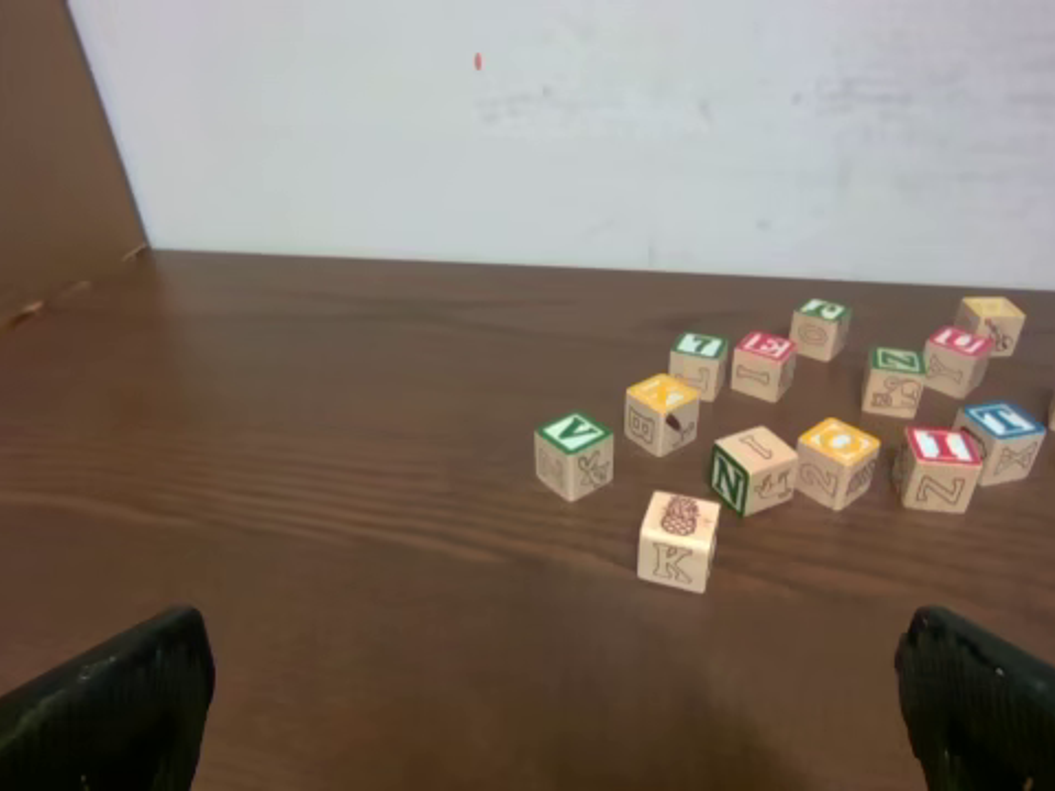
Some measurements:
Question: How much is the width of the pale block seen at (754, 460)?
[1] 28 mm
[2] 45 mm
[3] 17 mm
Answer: 2

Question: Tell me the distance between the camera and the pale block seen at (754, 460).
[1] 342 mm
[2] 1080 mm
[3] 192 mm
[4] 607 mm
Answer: 1

